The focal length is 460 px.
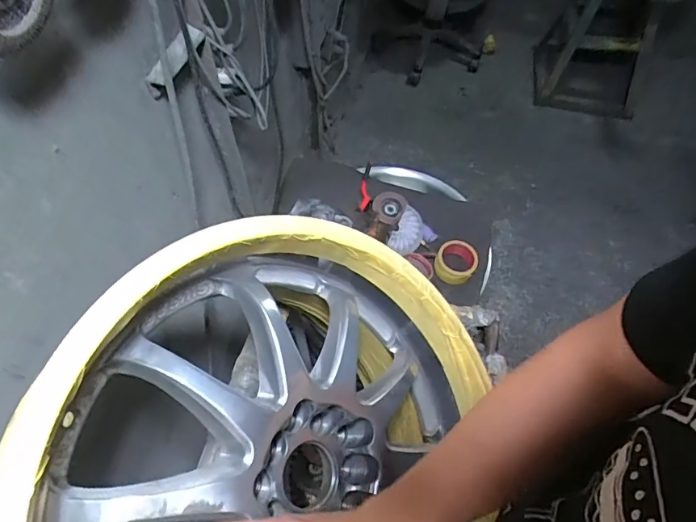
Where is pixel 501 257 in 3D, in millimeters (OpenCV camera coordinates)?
(479, -11, 1426)

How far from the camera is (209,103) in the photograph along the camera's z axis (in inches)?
28.39

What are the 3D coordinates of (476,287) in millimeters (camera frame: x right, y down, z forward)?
(277, 56, 979)

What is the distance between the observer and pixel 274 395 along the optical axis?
1.303 ft

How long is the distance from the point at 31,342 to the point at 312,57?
0.924 metres

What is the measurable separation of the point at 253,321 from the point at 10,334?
10.70 inches

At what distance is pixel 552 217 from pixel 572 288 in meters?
0.238

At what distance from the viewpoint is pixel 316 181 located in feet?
3.688

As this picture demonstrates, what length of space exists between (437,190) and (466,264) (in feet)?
0.715

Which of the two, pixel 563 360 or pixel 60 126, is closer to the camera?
pixel 563 360

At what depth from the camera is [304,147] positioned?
4.734 feet

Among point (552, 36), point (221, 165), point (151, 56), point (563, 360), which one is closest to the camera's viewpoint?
point (563, 360)

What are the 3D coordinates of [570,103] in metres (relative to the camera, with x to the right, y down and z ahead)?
(0.835, -0.589, 1.710)

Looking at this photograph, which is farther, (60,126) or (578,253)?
(578,253)

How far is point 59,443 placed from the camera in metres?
0.343

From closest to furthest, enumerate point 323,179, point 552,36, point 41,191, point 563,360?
point 563,360 → point 41,191 → point 323,179 → point 552,36

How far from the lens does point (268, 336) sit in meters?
0.418

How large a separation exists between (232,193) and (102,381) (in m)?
0.516

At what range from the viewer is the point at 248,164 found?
1091 mm

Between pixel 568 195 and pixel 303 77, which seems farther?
pixel 568 195

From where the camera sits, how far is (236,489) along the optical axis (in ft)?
1.157

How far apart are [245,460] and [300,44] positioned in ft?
3.258

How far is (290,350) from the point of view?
0.421 m
